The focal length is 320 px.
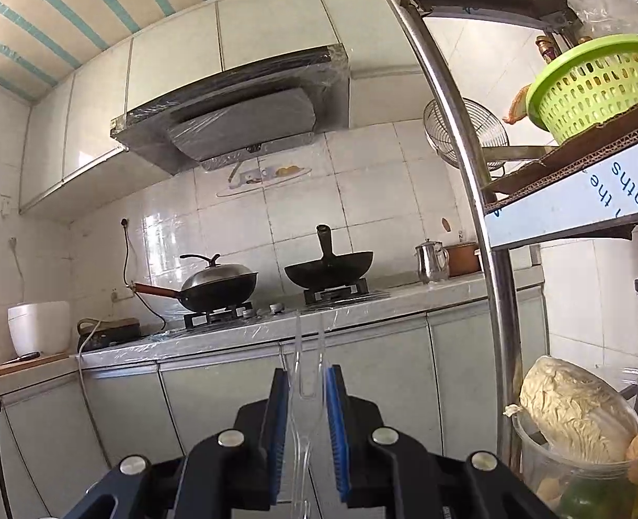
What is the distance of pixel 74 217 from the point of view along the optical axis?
147.2 centimetres

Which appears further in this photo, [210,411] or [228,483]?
[210,411]

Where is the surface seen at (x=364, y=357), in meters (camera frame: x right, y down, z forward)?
(0.116, 0.245, 0.786)

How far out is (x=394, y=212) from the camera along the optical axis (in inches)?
53.75

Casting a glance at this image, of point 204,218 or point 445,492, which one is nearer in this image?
point 445,492

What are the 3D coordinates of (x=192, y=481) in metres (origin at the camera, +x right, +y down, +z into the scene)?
(-0.028, 0.048, 0.055)

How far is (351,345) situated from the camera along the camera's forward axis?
0.791 meters

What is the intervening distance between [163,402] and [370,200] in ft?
3.668

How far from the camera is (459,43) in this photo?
0.848 metres

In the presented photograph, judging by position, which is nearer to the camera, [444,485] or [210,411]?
[444,485]

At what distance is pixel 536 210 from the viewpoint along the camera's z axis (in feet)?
0.768

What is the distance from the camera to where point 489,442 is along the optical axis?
2.416 feet

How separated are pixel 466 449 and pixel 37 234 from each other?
2137mm

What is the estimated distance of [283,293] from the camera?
137.1 centimetres

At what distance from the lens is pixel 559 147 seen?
0.179 meters

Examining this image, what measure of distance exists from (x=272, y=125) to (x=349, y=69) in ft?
1.414

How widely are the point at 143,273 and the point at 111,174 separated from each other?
52.0 cm

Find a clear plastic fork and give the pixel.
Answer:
(303, 443)
